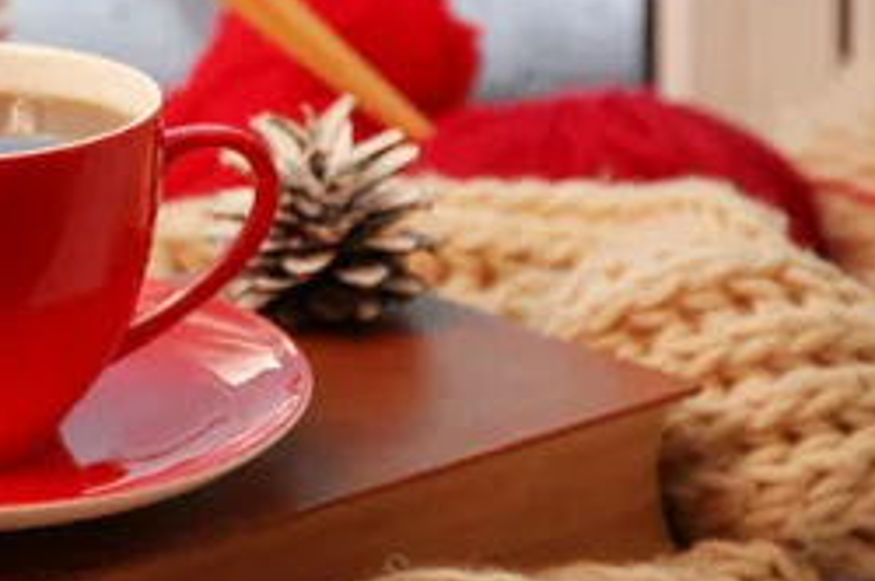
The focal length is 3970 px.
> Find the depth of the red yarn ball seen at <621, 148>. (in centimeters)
101.4 centimeters.
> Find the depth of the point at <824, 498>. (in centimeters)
85.7 centimeters.
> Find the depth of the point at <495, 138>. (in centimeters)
103.2 centimeters.
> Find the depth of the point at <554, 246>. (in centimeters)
95.6 centimeters.
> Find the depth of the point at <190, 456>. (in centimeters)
80.7 centimeters.
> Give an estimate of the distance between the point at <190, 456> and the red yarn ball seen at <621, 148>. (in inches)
9.7 inches.
